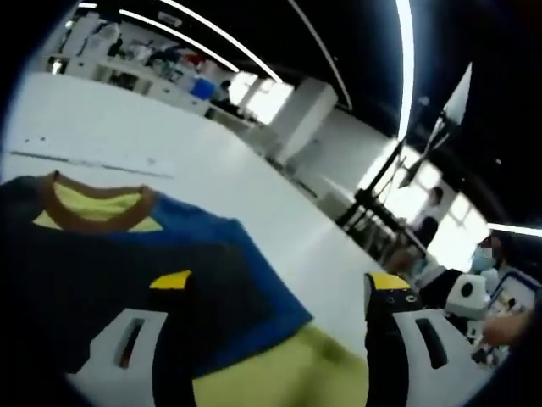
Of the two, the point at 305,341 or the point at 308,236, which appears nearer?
the point at 305,341

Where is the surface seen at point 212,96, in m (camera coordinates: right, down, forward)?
(-0.882, -1.360, 1.997)

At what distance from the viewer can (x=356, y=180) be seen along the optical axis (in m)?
4.077

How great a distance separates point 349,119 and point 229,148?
4657mm

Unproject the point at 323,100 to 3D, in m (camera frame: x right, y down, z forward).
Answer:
(1.054, -2.332, 3.738)

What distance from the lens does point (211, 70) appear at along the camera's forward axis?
4732 millimetres

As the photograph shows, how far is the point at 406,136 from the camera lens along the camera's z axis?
603 mm

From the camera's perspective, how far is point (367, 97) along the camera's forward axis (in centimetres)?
324.4

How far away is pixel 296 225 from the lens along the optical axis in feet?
1.128

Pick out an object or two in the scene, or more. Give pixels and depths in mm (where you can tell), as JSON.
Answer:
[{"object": "thin line marking", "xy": [126, 169], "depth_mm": 162}, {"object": "white table", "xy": [110, 127]}]

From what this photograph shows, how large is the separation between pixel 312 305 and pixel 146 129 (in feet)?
1.407

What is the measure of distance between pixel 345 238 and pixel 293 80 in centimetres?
546.6

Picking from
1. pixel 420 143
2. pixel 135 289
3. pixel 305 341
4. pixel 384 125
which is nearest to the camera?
pixel 135 289

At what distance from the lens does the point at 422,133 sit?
9.174ft

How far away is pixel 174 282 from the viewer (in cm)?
8.4

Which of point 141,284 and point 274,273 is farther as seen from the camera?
point 274,273

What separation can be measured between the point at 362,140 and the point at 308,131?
4.590 ft

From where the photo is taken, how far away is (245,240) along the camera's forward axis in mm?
200
